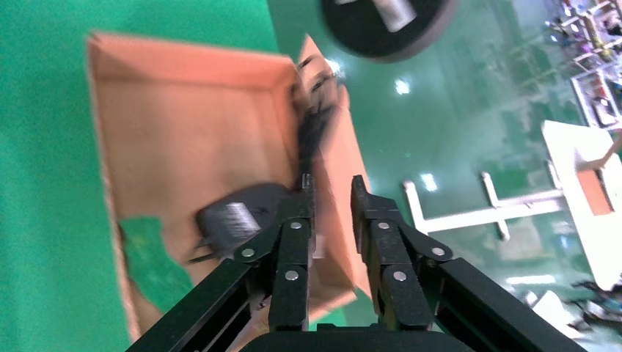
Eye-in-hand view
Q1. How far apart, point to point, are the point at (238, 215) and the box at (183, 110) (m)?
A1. About 0.113 m

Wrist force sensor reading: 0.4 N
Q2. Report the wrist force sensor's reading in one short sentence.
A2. The wrist force sensor reads 0.4 N.

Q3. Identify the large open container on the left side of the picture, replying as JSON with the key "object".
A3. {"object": "cardboard box"}

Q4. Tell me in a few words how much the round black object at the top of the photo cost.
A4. Can't tell from the photo.

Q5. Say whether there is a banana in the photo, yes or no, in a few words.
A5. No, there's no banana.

